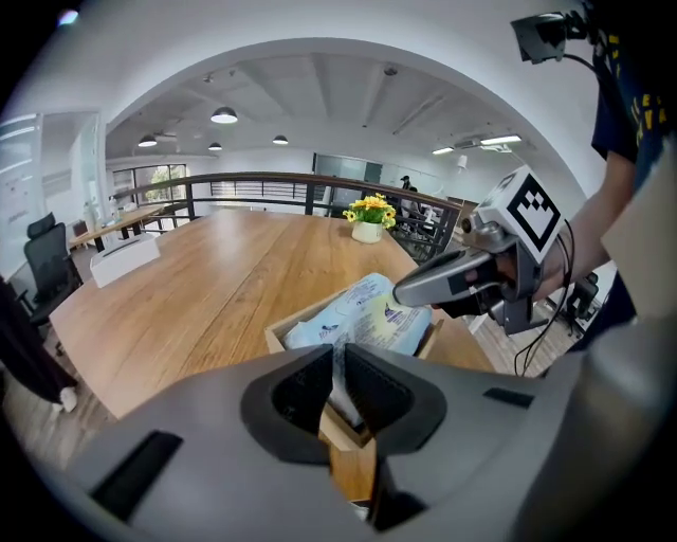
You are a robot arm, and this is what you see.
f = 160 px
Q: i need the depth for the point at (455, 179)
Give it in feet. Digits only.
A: 15.6
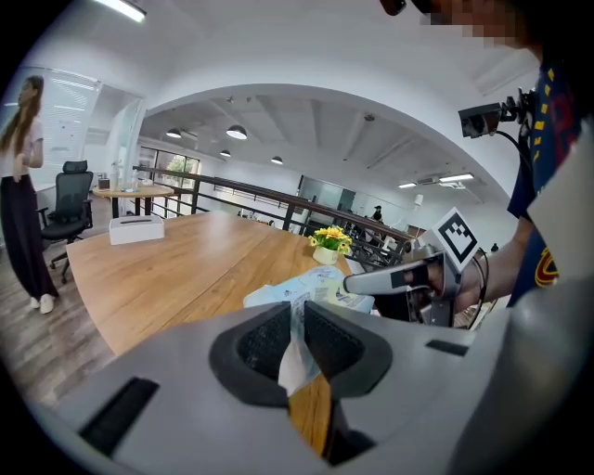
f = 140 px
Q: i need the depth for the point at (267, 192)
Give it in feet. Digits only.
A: 4.4
